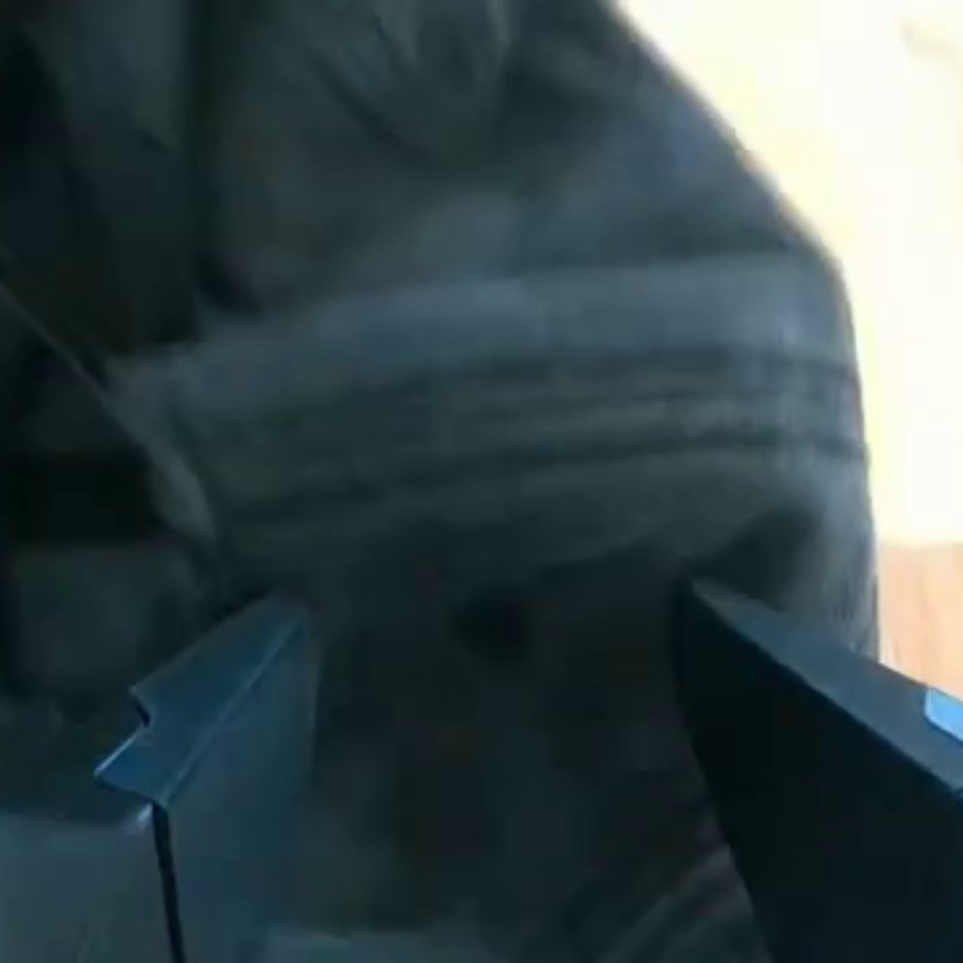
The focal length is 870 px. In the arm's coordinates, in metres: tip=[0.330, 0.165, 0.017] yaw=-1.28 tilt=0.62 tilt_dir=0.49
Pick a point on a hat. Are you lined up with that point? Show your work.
Hat: pixel (490, 456)
Spot straight below the gripper: (521, 640)
Error right in the image: about -0.003 m
Error up in the image: about 0.024 m
Image right, in the arm's axes = (cos(yaw), sin(yaw)) = (cos(-1.28), sin(-1.28)) = (0.287, -0.958)
Image up, in the arm's axes = (-sin(yaw), cos(yaw)) = (0.958, 0.287)
Move = error right * image right + error up * image up = -0.003 * (0.287, -0.958) + 0.024 * (0.958, 0.287) = (0.022, 0.010) m
New position = tip + move = (0.330, 0.165) + (0.022, 0.010) = (0.352, 0.175) m
Length of the move = sqrt(0.022^2 + 0.010^2) = 0.024 m
Lined up (within 0.02 m)? 0.024 >= 0.02, so no
